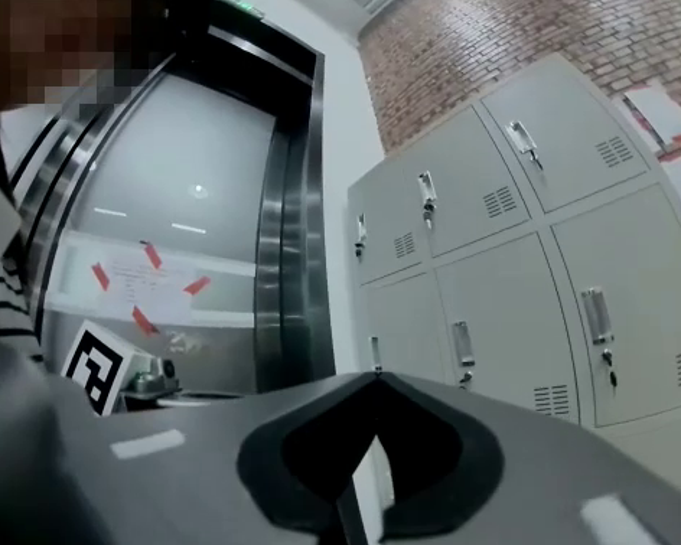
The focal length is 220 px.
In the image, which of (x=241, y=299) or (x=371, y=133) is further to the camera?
(x=371, y=133)

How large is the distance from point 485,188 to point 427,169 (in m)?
0.203

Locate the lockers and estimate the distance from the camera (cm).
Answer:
(538, 260), 32.2 cm

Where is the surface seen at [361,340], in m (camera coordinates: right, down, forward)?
(0.065, 0.228, 0.707)

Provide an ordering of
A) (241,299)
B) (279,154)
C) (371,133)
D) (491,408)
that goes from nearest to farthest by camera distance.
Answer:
(491,408) < (241,299) < (279,154) < (371,133)

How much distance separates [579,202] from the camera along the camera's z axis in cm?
25.7

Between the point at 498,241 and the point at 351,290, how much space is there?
0.509m

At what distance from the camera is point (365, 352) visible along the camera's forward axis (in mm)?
682

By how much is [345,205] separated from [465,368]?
750 mm

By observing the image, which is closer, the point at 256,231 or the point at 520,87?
the point at 520,87

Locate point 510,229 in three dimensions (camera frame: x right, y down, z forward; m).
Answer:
(0.363, -0.093, 0.377)

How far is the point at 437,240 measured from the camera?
1.728ft

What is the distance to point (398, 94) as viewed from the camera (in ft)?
4.335

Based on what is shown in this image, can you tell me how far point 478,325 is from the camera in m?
0.413

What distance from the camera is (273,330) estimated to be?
76.1 cm

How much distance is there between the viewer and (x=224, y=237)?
77.6 cm

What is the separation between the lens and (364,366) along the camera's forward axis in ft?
2.227

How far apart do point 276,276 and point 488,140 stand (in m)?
0.822
